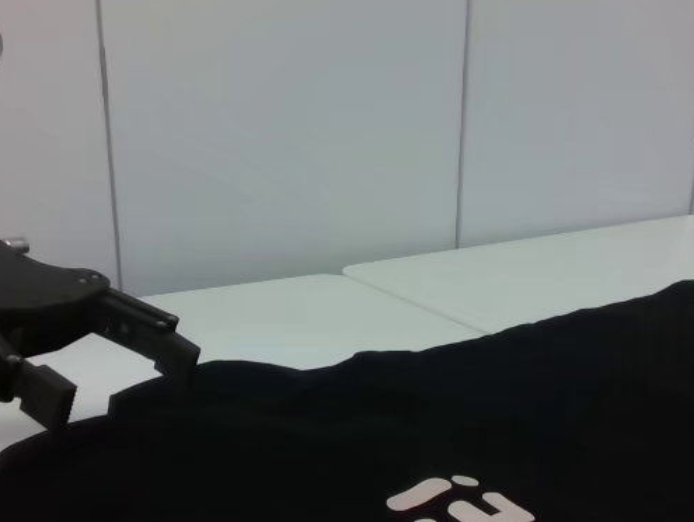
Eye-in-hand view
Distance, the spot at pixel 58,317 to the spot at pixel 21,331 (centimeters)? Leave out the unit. 1.9
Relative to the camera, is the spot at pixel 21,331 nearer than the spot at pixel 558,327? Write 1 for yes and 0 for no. 1
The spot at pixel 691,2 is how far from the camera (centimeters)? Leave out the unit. 110.9
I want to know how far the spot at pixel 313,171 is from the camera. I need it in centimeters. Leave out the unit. 92.1
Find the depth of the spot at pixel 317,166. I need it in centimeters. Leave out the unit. 92.2
